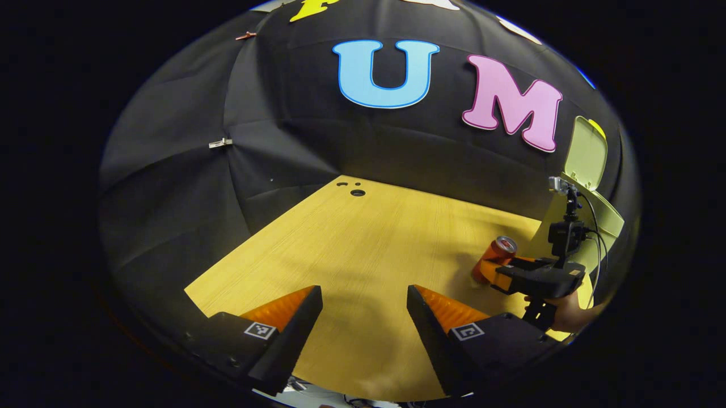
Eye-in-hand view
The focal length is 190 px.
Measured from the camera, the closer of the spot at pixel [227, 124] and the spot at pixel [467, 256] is the spot at pixel [467, 256].
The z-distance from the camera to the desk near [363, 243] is 41.9 cm.
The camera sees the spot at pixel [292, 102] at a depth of 53.1 cm.
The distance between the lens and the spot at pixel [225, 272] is 28.2 cm.
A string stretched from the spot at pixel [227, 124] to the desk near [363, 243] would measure 68.6 cm.
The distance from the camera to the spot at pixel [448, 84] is 36.8 cm.
